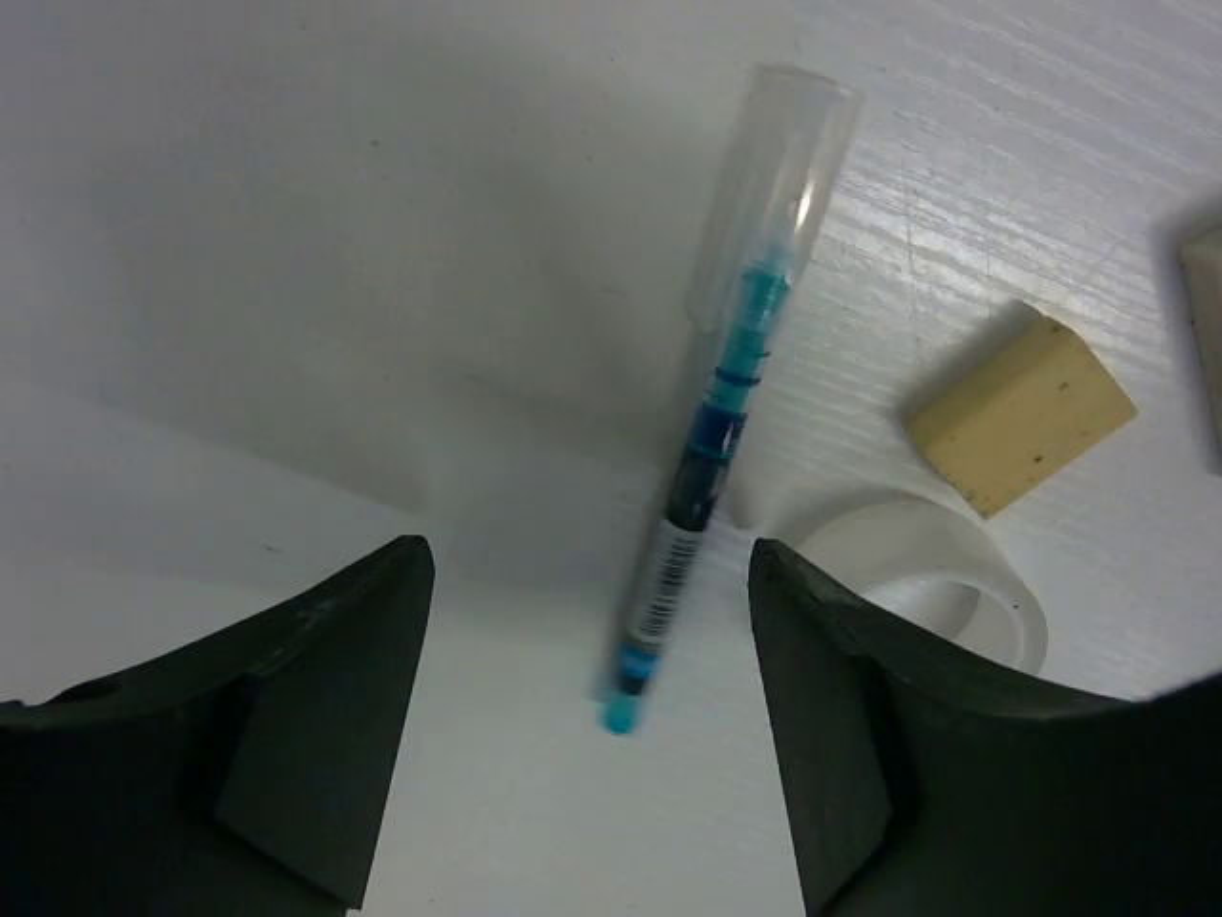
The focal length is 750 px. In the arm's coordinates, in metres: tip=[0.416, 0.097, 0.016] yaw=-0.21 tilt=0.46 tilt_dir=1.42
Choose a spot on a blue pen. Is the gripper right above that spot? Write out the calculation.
Blue pen: at (795, 123)
Going straight down, the gripper lands at: (589, 529)
Offset right in the image ≈ 0.036 m
Offset up in the image ≈ 0.077 m
Image right, in the arm's axes = (cos(yaw), sin(yaw)) = (cos(-0.21), sin(-0.21)) = (0.978, -0.208)
Image up, in the arm's axes = (-sin(yaw), cos(yaw)) = (0.208, 0.978)
Move = offset right · image right + offset up · image up = 0.036 · (0.978, -0.208) + 0.077 · (0.208, 0.978) = (0.051, 0.068) m
Target = tip + move = (0.416, 0.097) + (0.051, 0.068) = (0.467, 0.165) m
Length of the move = √(0.051² + 0.068²) = 0.085 m
Lined up (within 0.02 m)? 0.085 ≥ 0.02, so no
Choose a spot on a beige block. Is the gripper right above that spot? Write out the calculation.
Beige block: at (1037, 402)
Going straight down, the gripper lands at: (589, 529)
Offset right in the image ≈ 0.080 m
Offset up in the image ≈ 0.032 m
Image right, in the arm's axes = (cos(yaw), sin(yaw)) = (cos(-0.21), sin(-0.21)) = (0.978, -0.208)
Image up, in the arm's axes = (-sin(yaw), cos(yaw)) = (0.208, 0.978)
Move = offset right · image right + offset up · image up = 0.080 · (0.978, -0.208) + 0.032 · (0.208, 0.978) = (0.085, 0.015) m
Target = tip + move = (0.416, 0.097) + (0.085, 0.015) = (0.501, 0.112) m
Length of the move = √(0.085² + 0.015²) = 0.086 m
Lined up (within 0.02 m)? 0.086 ≥ 0.02, so no
